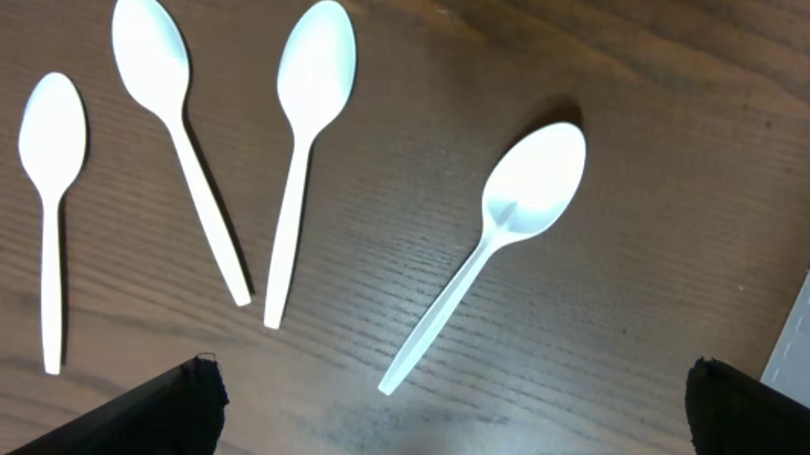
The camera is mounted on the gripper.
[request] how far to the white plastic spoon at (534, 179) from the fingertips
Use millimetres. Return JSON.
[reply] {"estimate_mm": 147}
